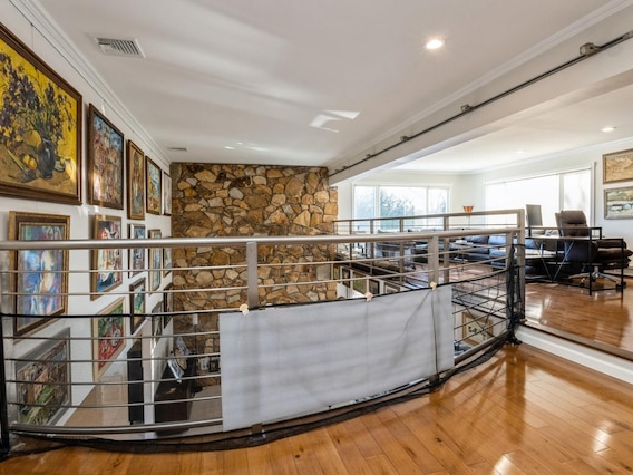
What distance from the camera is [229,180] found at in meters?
6.56

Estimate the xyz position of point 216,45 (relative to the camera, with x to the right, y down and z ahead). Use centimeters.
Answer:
(-67, -129, 222)

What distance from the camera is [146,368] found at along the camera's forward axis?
3.22 metres

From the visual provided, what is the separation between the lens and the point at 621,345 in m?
2.35

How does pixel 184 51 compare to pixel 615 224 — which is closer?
pixel 184 51

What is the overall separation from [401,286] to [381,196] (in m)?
4.32

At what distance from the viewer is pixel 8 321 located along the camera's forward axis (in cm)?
150

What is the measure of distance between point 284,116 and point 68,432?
323 centimetres

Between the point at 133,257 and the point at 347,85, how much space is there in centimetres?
282

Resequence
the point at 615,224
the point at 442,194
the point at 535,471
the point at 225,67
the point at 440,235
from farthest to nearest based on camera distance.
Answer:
the point at 442,194
the point at 615,224
the point at 225,67
the point at 440,235
the point at 535,471

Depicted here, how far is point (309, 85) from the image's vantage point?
291 cm

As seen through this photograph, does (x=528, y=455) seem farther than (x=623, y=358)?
No

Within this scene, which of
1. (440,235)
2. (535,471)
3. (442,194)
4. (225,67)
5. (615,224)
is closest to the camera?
(535,471)

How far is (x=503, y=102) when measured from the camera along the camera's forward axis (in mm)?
2719

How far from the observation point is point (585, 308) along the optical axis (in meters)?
3.39

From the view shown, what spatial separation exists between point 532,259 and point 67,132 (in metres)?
5.65

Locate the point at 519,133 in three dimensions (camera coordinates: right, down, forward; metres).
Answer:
(3.13, -1.61, 5.17)

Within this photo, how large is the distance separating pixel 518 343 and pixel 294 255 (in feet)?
15.2

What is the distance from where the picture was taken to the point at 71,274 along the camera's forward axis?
7.43 ft

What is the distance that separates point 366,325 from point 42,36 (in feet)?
8.14

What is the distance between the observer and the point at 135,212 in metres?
3.62

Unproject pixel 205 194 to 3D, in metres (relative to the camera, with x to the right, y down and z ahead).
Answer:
(-2.16, -0.84, 6.42)
